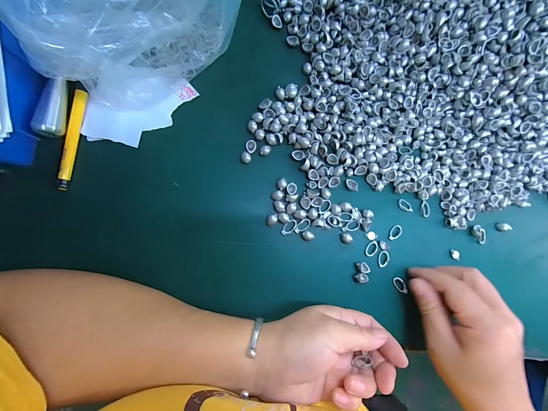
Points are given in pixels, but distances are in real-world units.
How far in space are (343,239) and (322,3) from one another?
0.237 meters

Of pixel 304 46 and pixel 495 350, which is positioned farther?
pixel 304 46

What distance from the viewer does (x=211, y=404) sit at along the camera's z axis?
0.160 m

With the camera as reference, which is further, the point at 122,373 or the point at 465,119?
the point at 465,119

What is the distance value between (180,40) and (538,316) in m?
0.478

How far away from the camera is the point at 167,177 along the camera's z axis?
9.52 inches

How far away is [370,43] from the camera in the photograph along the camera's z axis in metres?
0.266

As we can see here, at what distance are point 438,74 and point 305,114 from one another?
14.7cm

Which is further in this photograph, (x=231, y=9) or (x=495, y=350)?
(x=231, y=9)

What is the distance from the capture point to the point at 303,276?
245 mm

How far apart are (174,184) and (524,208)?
0.378 meters

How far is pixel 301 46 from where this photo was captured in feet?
0.873

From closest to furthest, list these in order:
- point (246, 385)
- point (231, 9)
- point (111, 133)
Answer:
1. point (246, 385)
2. point (111, 133)
3. point (231, 9)

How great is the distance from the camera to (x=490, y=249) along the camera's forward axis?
0.921 feet

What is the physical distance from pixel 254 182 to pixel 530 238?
318mm

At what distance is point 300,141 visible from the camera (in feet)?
0.828

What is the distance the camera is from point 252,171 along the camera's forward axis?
25.2 cm

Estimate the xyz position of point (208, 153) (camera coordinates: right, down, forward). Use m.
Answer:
(-0.064, -0.051, 0.250)

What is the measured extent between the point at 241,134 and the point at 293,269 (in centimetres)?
14.2

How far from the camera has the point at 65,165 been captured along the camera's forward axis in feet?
0.728

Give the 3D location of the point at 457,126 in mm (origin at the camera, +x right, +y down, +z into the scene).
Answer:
(198, -85, 275)

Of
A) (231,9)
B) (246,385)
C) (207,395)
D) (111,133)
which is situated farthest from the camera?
(231,9)

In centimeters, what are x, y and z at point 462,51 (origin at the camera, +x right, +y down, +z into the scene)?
(19.1, -15.6, 25.8)
